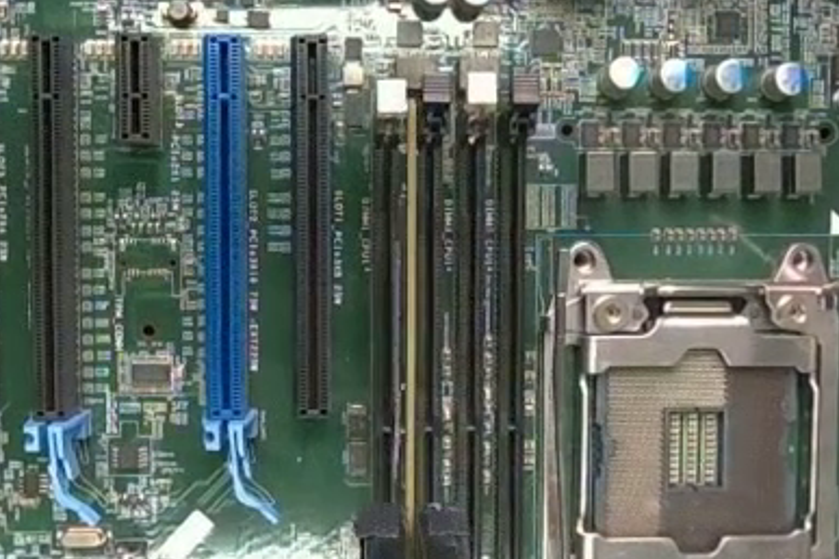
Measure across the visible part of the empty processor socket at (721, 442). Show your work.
True size ≈ 7.2 cm
Edge pixels: (560, 442), (837, 442)
Size in pixels = 837 - 560 = 277 px
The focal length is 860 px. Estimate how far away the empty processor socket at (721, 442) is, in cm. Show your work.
Depth = focal length · true size / size in pixels = 860 · 7.2 / 277 = 22.4 cm
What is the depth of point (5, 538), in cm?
20.9
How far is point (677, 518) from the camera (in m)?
0.21
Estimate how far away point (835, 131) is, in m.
0.21
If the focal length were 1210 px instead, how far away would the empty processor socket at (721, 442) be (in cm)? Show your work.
Depth = focal length · true size / size in pixels = 1210 · 7.2 / 277 = 31.5 cm
